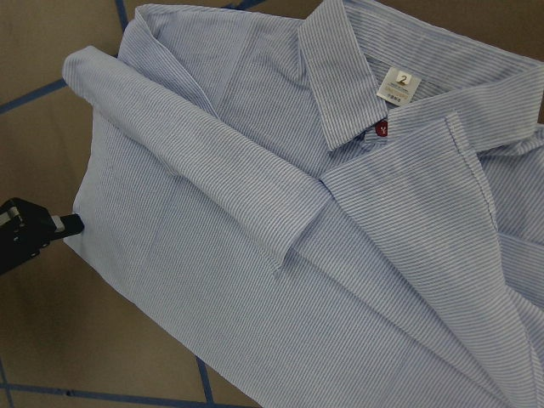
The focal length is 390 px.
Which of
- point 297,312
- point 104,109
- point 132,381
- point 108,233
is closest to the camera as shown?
point 297,312

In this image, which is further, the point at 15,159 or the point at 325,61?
the point at 15,159

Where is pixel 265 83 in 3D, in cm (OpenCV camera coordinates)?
(-0.6, -10.4, 34.3)

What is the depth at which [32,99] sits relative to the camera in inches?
18.92

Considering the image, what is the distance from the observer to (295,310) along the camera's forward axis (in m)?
0.343

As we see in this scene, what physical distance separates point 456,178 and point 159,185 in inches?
10.79

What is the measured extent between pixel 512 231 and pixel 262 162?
0.190 metres

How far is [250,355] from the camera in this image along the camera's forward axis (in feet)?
1.208

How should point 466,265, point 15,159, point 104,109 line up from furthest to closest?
point 15,159, point 104,109, point 466,265

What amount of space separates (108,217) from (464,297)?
13.89 inches

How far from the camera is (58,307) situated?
0.511 m

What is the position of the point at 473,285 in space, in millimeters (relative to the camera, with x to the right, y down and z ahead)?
(133, 54, 259)

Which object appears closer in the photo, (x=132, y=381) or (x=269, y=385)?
(x=269, y=385)

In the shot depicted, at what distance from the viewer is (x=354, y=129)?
31.4 centimetres

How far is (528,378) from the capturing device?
254mm

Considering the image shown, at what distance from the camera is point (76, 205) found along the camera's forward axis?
0.451m

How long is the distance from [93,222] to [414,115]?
350mm

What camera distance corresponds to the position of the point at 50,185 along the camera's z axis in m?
0.493

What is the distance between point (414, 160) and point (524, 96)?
0.254 feet

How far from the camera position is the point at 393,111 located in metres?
0.300

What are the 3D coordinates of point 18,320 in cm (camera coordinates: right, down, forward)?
(-35.8, 16.6, 55.1)

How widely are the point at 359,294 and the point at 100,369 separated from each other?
364 millimetres

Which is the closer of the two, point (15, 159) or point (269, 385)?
point (269, 385)
